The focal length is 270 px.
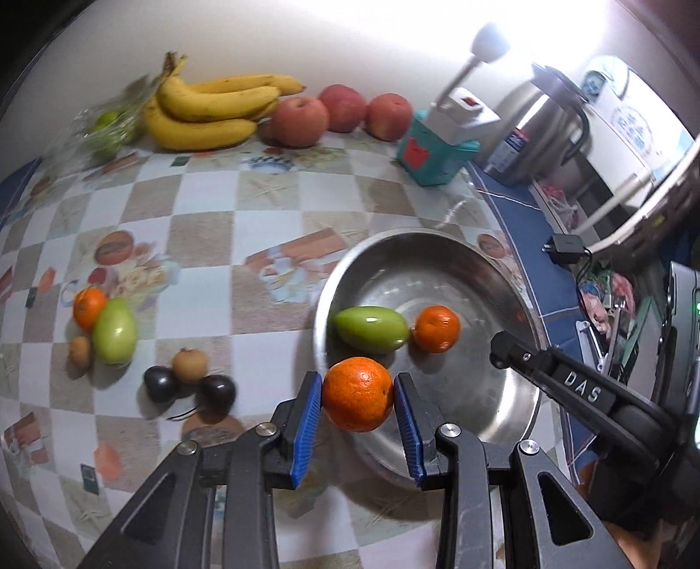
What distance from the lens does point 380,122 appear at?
328mm

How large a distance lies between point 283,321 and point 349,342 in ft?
0.18

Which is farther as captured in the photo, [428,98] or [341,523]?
[428,98]

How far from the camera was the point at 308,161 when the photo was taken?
28.9cm

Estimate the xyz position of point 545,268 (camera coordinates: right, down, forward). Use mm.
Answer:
(319, -66, 363)

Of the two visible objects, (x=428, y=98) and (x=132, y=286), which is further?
(x=428, y=98)

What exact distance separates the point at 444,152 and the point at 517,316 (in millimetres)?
213

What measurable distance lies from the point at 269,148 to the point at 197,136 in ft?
0.31

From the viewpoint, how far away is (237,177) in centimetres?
24.9

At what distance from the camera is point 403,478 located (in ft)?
0.51

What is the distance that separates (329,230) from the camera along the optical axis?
25.6 centimetres

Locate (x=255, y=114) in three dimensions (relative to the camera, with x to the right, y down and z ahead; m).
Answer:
(-0.127, -0.249, 0.262)

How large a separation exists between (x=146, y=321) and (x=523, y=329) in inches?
14.40

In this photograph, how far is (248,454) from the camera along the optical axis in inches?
2.51

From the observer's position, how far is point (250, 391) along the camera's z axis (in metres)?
0.18

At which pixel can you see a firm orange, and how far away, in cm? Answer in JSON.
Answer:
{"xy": [358, 392], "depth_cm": 11.2}

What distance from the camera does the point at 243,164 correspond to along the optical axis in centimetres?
25.8

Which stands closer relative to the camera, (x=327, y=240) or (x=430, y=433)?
(x=430, y=433)
